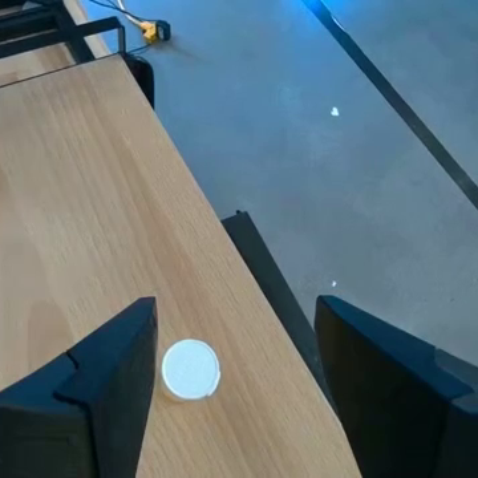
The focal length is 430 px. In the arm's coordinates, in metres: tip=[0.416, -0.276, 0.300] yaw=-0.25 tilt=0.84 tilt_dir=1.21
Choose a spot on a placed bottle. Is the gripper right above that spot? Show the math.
Placed bottle: pixel (193, 369)
Spot straight below the gripper: (200, 375)
Offset right in the image ≈ -0.004 m
Offset up in the image ≈ 0.002 m
Image right, in the arm's axes = (cos(yaw), sin(yaw)) = (cos(-0.25), sin(-0.25)) = (0.969, -0.247)
Image up, in the arm's axes = (-sin(yaw), cos(yaw)) = (0.247, 0.969)
Move = offset right × image right + offset up × image up = -0.004 × (0.969, -0.247) + 0.002 × (0.247, 0.969) = (-0.003, 0.003) m
Goal = tip + move = (0.416, -0.276) + (-0.003, 0.003) = (0.413, -0.273) m
Length of the move = √((-0.003)² + 0.003²) = 0.004 m
Lined up (within 0.02 m)? 0.004 < 0.02, so yes
